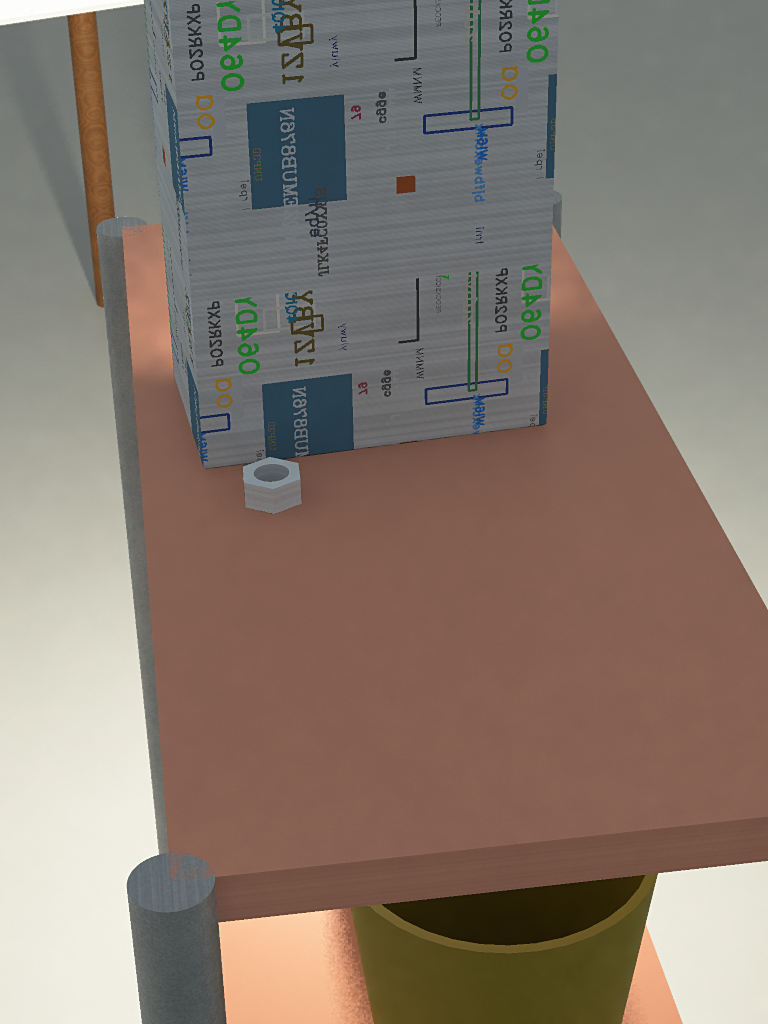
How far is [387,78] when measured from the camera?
0.531m

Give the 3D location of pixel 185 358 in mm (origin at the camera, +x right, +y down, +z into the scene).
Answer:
(-60, -46, 587)

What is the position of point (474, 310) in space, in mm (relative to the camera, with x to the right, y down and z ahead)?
(27, -59, 573)

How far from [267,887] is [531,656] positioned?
0.102 meters

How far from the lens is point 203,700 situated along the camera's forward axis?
48.2 centimetres

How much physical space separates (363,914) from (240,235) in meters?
0.191

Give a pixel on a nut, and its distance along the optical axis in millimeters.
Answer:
(272, 485), 554 millimeters

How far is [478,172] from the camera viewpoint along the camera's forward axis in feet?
1.807

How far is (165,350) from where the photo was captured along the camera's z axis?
648mm

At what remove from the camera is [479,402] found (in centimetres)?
58.9

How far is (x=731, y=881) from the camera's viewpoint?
1.275 meters

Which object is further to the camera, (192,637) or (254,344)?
(254,344)

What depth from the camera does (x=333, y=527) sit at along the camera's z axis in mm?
550

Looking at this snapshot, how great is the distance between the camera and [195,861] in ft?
1.415

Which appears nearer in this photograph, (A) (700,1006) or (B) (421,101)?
(B) (421,101)

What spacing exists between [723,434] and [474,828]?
1387 mm

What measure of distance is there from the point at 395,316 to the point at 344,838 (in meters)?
0.185
